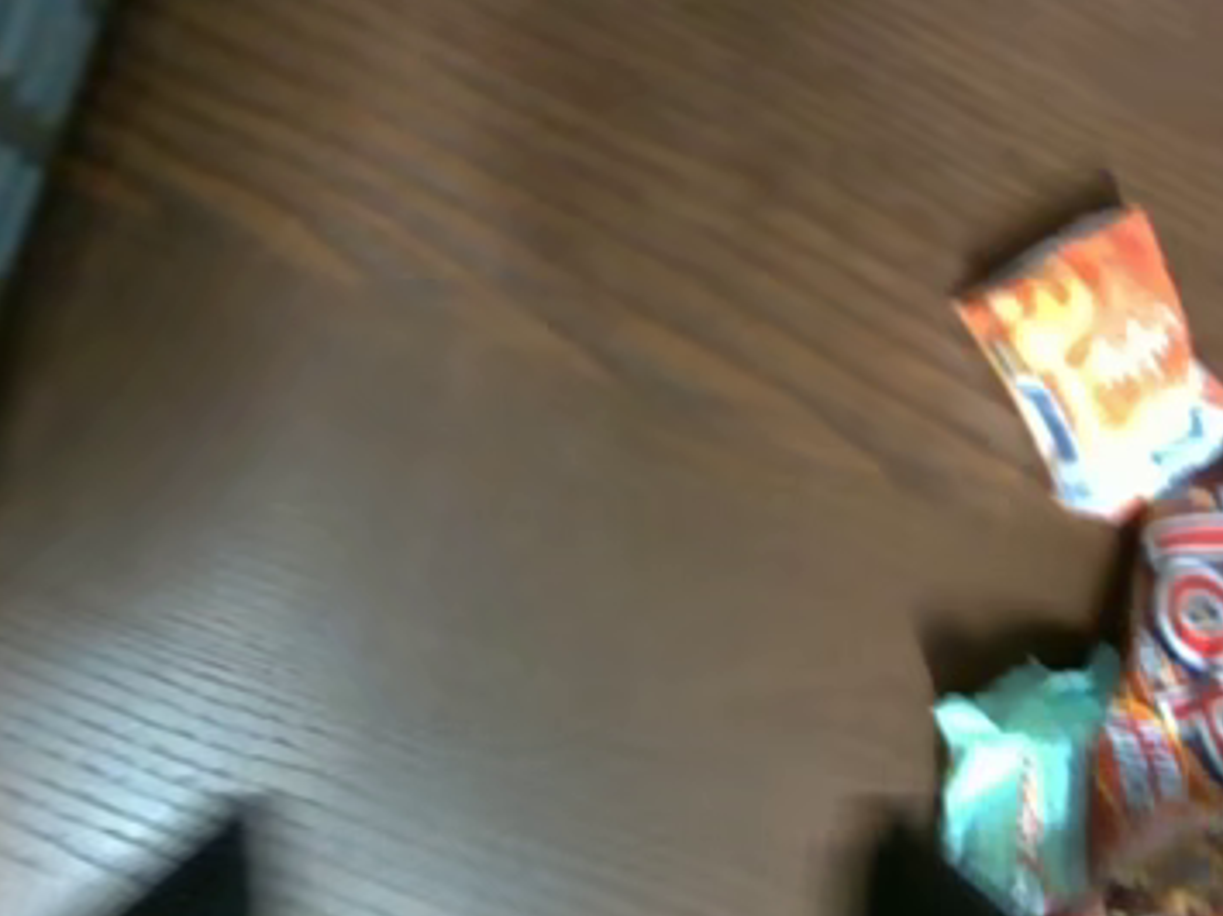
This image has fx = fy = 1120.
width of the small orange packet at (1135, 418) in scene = 2.0 inches
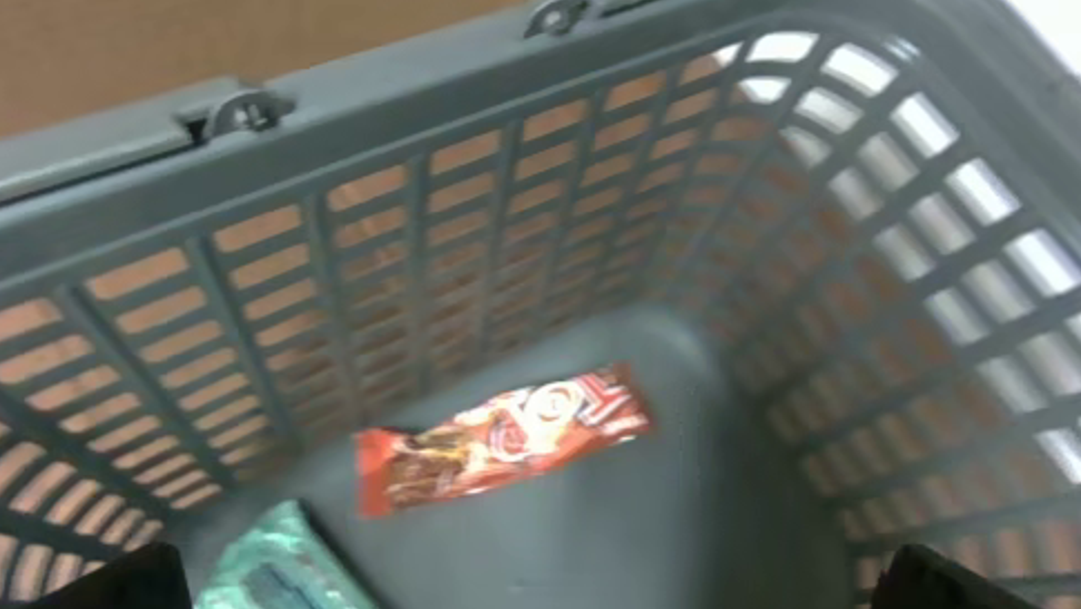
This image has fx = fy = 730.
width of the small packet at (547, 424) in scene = 1.9 inches
